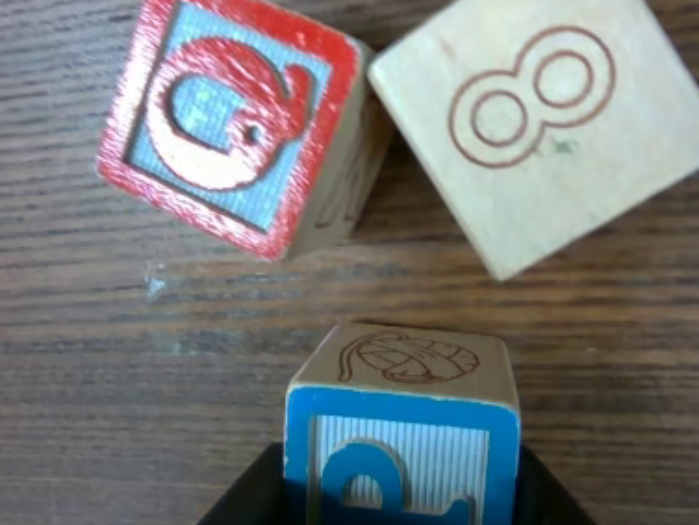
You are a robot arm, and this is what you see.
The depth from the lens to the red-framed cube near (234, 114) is 7.6 centimetres.
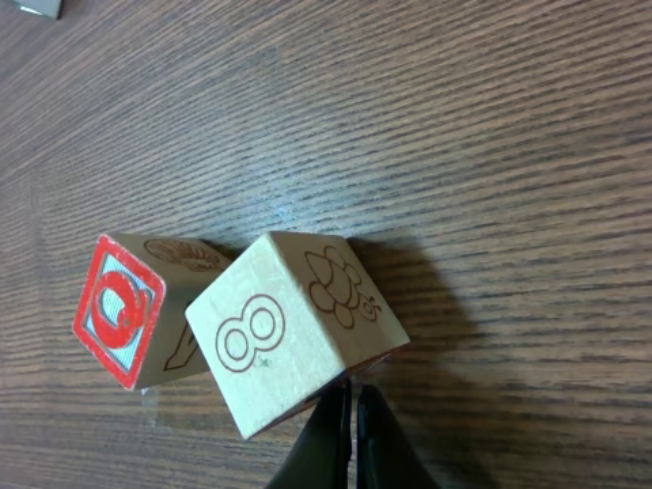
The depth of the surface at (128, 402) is 15.5 centimetres.
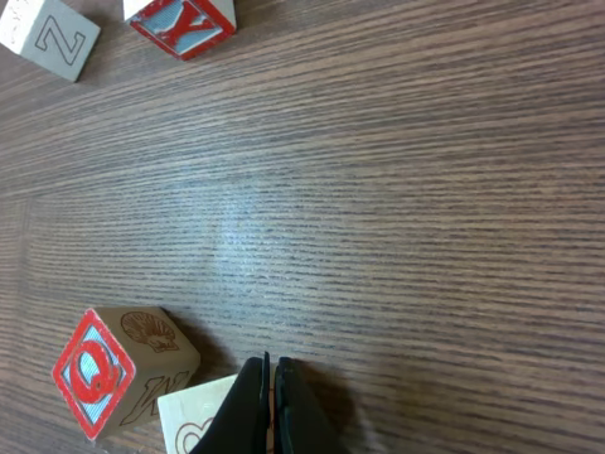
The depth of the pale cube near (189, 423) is 10.4 centimetres.
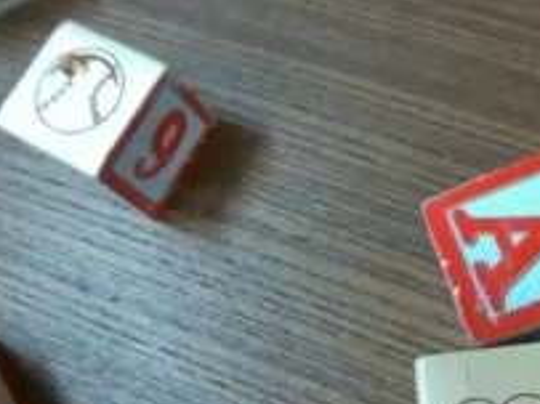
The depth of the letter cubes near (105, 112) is 18.7 centimetres.
